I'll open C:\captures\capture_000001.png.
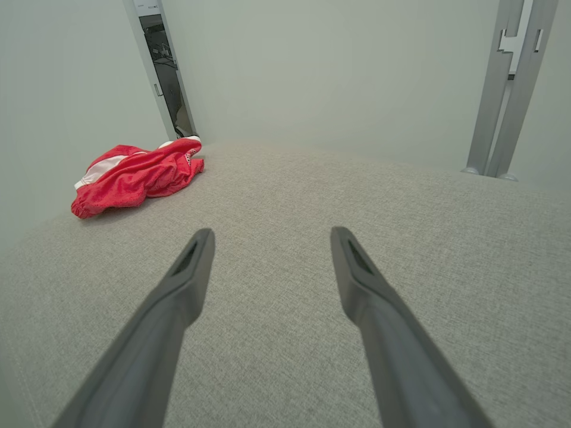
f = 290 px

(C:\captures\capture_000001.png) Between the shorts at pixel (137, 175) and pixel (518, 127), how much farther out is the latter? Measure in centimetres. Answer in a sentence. Depth-wise, pixel (518, 127) exceeds the shorts at pixel (137, 175) by 18.5cm.
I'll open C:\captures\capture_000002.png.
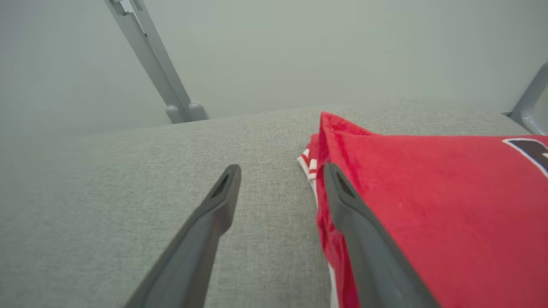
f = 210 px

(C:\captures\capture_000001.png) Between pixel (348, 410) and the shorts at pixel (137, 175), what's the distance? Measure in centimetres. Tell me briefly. Straight-line distance, pixel (348, 410) to the shorts at pixel (137, 175): 37.7cm.
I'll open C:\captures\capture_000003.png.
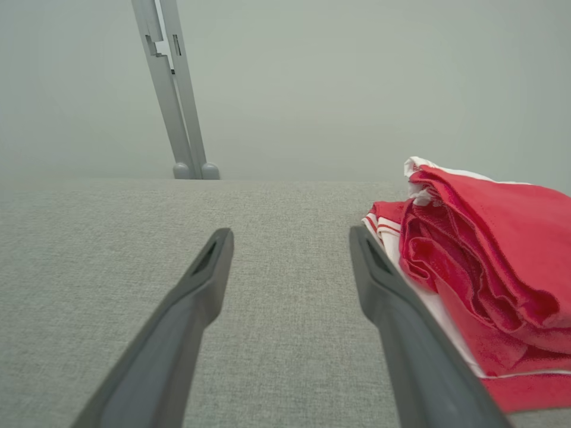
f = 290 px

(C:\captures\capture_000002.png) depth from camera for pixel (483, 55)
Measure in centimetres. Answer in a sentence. By my estimate, pixel (483, 55) is 48.7cm from the camera.
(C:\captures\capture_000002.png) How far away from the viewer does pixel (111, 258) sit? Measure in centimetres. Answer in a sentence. The camera is separated from pixel (111, 258) by 14.8cm.
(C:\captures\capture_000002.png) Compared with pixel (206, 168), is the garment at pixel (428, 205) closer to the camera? yep
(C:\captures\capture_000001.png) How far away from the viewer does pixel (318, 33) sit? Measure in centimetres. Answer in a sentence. The picture puts pixel (318, 33) at a depth of 72.0cm.
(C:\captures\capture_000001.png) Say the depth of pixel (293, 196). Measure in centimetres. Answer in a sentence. The camera sees pixel (293, 196) at a depth of 36.8cm.
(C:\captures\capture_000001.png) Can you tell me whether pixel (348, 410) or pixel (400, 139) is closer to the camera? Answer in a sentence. Measured from the camera, the closer of pixel (348, 410) and pixel (400, 139) is pixel (348, 410).
